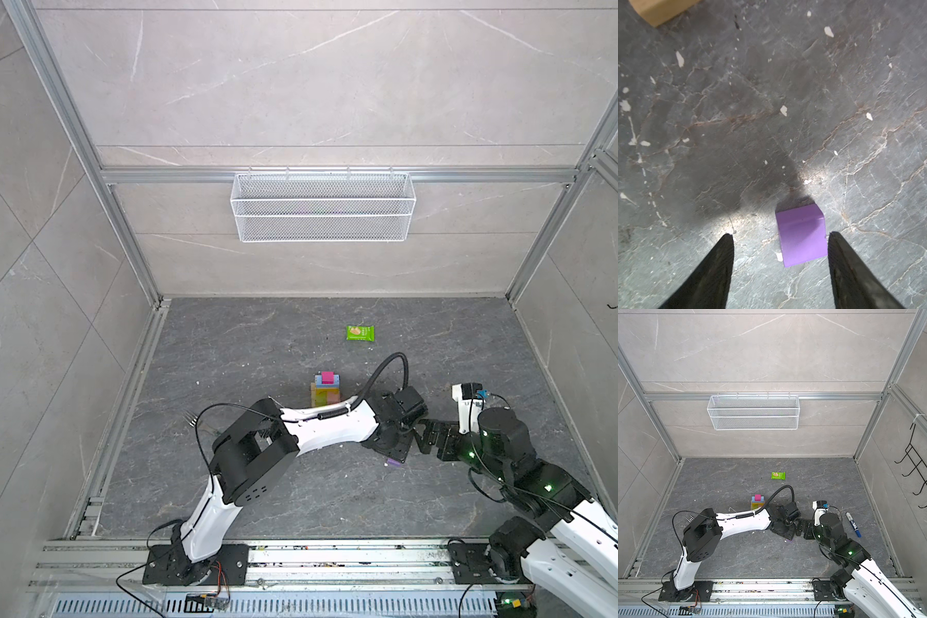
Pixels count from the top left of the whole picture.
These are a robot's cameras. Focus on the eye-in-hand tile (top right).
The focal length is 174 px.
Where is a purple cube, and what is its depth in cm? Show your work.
Location: (802, 237)
Edge pixels: (780, 239), (825, 230)
Size in the image = √((825 − 780)² + (239 − 230)²) = 46 px
True size ≈ 2.9 cm
Distance from the camera = focal length × true size ÷ size in the image = 174 × 2.9 ÷ 46 = 11.0 cm
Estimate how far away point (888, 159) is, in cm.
12.7
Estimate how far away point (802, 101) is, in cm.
10.8
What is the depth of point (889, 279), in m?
0.150
